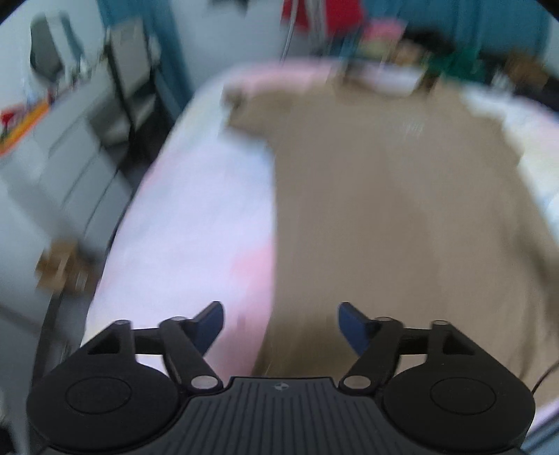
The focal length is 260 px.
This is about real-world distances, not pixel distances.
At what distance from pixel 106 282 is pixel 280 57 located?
1698 millimetres

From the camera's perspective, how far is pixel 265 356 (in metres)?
0.271

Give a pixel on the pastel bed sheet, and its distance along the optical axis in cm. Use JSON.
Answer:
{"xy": [203, 217], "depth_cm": 39.3}

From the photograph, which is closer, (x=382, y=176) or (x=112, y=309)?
(x=112, y=309)

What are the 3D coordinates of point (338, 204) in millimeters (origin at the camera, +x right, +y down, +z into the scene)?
(79, -54, 373)

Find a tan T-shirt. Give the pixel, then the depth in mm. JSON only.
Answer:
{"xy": [402, 210], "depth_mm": 354}

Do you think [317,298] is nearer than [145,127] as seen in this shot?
Yes

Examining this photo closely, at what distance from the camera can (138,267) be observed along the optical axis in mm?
358

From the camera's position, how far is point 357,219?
1.163ft

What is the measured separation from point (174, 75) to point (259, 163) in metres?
1.620

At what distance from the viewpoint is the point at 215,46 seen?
137.4 cm

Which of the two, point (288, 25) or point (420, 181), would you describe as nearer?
point (420, 181)

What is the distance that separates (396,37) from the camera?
1.057 m

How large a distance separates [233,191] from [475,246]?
0.388m

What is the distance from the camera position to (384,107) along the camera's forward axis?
0.498 metres

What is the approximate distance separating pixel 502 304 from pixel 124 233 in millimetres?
610

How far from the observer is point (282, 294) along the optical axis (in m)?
0.310

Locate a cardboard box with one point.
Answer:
[56, 266]

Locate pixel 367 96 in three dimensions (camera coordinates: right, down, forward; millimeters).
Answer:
(196, -343, 525)

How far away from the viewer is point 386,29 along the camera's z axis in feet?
3.471
